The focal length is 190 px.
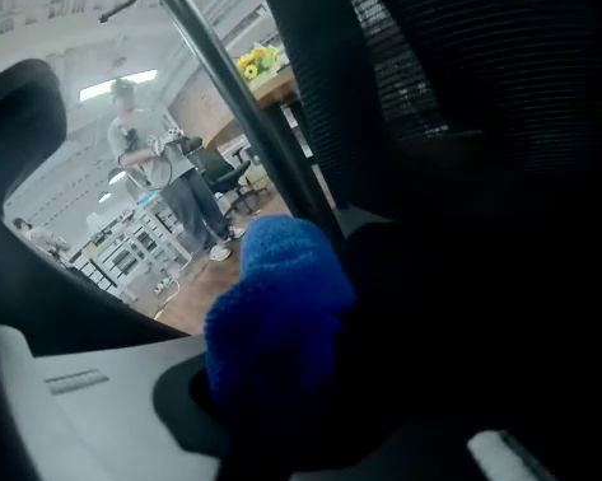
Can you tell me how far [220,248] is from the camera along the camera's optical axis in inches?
60.84

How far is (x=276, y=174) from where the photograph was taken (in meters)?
0.322

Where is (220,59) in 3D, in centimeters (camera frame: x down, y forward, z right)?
(-27.0, 20.2, -11.4)

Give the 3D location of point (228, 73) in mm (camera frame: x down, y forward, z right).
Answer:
(-250, 216, -103)

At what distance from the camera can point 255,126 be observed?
0.269 meters

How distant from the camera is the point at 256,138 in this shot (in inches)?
11.04

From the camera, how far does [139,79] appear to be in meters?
1.600

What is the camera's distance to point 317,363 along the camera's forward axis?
64 mm

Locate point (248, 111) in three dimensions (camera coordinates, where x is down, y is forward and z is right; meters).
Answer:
(-0.201, 0.255, -0.078)

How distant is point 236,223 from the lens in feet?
6.243

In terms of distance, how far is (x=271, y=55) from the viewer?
41.2 centimetres

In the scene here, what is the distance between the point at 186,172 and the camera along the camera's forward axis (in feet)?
3.985
